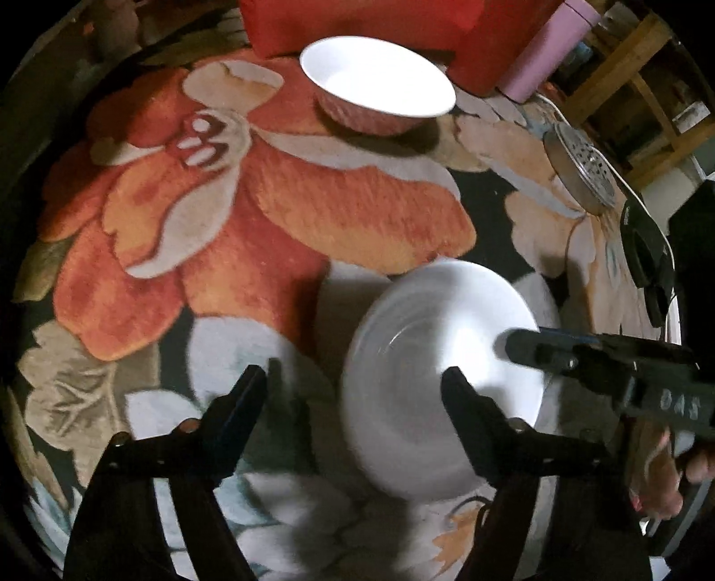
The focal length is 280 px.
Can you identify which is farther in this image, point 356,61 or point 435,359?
point 356,61

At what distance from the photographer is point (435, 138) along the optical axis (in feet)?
0.664

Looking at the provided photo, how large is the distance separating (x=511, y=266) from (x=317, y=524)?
0.732ft

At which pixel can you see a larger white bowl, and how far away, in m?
(378, 77), 0.171 m

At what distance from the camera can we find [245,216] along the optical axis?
151 millimetres

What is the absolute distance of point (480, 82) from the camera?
0.225 meters

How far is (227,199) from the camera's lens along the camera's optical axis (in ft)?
0.494

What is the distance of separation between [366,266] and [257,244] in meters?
0.065

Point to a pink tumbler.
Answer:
(558,45)

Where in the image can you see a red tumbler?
[491,48]

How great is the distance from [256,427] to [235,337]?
1.93 inches

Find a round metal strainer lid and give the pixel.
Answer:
(581, 167)

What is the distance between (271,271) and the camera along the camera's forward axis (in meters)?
0.148

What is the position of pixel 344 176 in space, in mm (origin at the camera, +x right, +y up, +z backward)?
(-8, 81, -172)

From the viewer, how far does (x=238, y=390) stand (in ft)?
0.294

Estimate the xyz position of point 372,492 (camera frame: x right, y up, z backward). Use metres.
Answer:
(0.009, -0.113, -0.132)

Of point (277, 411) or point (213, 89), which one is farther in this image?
point (213, 89)

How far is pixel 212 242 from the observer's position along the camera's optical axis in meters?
0.143

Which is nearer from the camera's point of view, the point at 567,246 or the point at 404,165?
the point at 404,165

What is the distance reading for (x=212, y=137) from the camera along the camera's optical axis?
0.516ft

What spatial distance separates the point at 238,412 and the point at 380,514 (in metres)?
0.118

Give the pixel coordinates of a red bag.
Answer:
(357, 17)
